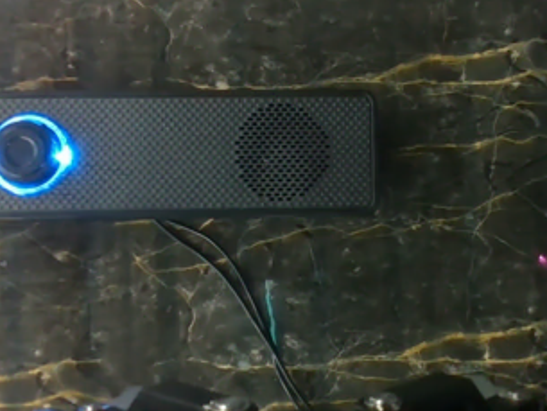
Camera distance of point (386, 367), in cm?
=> 40.3 cm.
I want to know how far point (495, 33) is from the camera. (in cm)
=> 39.1 cm.
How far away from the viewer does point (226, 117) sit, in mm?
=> 345 mm.
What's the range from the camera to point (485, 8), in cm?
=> 39.0 cm.
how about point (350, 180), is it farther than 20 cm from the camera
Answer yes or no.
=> Yes.
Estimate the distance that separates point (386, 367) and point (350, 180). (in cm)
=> 11.1 cm.
